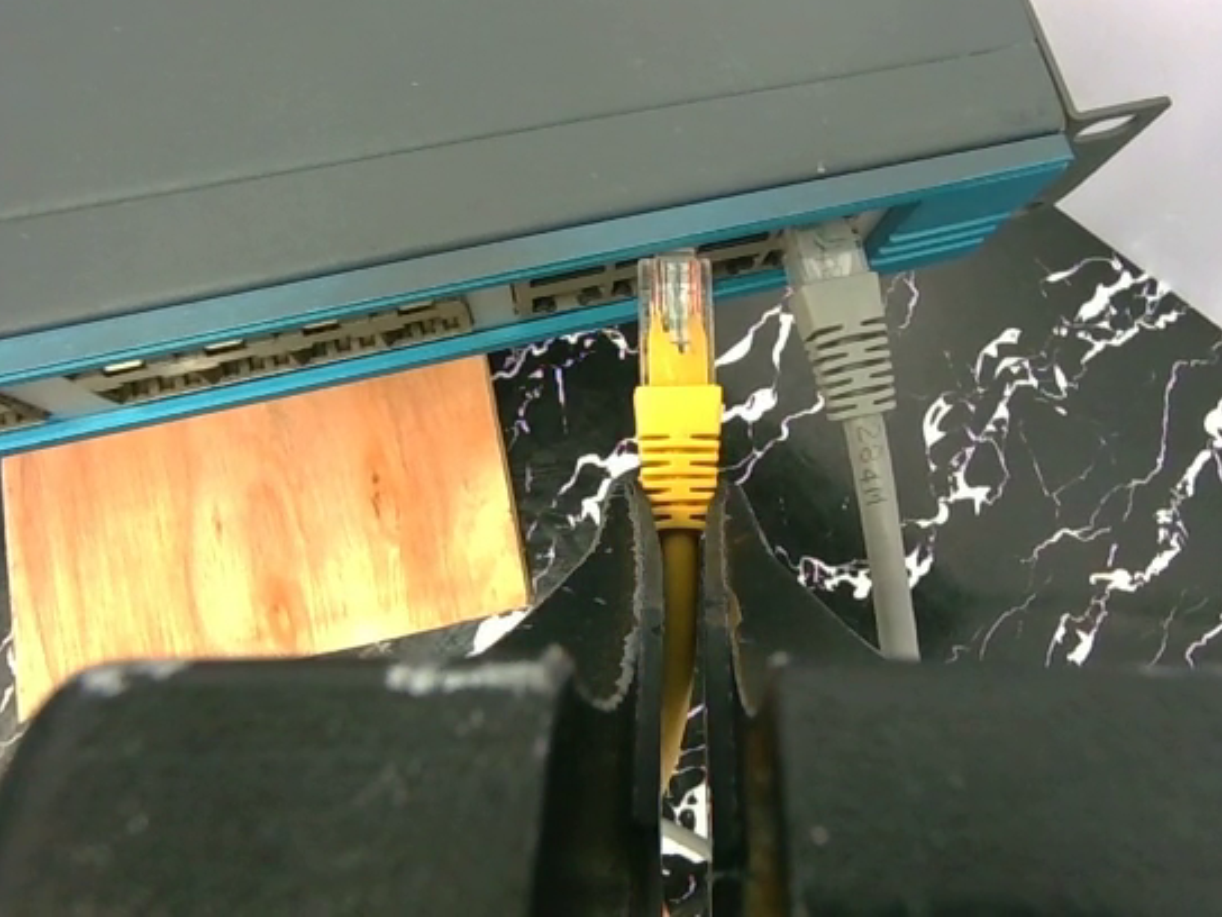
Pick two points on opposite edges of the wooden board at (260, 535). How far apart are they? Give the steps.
True size: about 22.3 cm
Edges: (10, 589), (509, 482)
Size in the image = sqrt((509 - 10)^2 + (589 - 482)^2) = 510 px
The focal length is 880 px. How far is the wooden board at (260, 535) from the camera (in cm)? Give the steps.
Depth = focal length * true size / size in the image = 880 * 22.3 / 510 = 38.5 cm
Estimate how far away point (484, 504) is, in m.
0.41
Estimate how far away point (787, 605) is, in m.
0.09
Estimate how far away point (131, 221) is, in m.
0.11
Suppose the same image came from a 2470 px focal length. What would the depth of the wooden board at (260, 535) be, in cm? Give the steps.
Depth = focal length * true size / size in the image = 2470 * 22.3 / 510 = 108.0 cm
